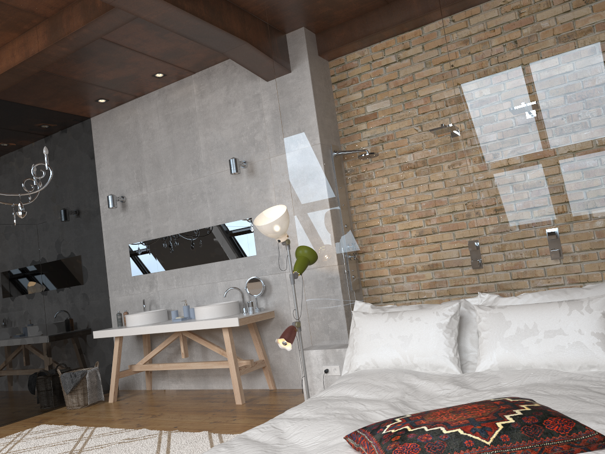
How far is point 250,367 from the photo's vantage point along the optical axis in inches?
193

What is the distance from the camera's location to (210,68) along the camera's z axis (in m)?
5.55

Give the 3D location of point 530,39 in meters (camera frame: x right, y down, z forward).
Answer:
(1.44, -1.18, 3.32)

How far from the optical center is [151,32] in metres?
4.66

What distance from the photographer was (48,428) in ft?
15.4

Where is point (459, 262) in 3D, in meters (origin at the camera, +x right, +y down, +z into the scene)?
(1.06, 0.24, 3.54)

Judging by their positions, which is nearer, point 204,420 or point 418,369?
point 418,369

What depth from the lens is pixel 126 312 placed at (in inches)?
233

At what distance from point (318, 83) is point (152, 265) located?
9.98ft

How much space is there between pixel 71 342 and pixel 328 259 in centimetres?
347

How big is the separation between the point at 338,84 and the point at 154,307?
11.2ft

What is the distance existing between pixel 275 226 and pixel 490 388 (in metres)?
1.72

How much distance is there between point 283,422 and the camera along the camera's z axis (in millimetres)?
2413

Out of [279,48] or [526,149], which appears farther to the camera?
[279,48]

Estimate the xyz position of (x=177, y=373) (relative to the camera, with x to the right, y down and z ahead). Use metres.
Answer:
(-1.38, 1.62, 5.77)

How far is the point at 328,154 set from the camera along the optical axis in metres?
4.08

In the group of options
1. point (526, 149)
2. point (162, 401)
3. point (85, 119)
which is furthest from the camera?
point (85, 119)

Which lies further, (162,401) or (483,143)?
(162,401)

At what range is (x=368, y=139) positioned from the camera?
12.8 feet

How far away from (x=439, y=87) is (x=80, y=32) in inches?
108

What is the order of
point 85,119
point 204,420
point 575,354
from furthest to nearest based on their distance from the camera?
point 85,119
point 204,420
point 575,354

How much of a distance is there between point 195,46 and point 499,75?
2.93 m

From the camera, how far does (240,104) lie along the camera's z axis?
210 inches
